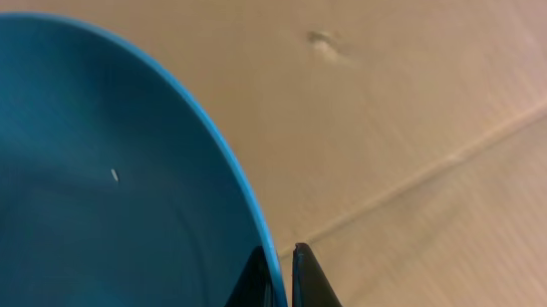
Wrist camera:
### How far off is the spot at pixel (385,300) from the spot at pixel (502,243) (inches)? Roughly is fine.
4 in

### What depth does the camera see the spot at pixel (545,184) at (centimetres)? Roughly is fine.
19 cm

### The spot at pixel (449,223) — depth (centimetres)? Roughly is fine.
22 cm

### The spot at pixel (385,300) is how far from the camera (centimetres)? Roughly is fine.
25 cm

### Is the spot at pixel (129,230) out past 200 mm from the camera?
nope

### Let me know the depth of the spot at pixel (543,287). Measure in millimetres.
210 mm

